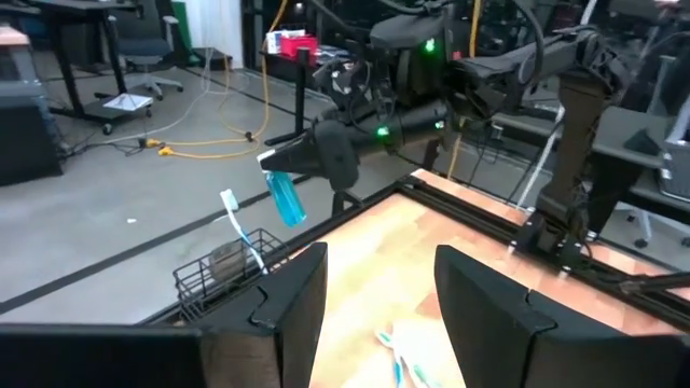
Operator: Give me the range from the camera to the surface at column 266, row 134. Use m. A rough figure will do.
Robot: ~3.33 m
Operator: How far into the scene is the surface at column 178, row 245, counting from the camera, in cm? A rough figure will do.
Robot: ~190 cm
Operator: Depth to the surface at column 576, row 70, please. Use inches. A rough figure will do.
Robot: ~19 in
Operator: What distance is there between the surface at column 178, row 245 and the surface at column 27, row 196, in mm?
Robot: ~1091 mm
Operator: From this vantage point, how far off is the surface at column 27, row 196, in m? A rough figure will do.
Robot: ~2.11 m
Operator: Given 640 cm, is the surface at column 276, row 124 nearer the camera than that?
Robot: Yes
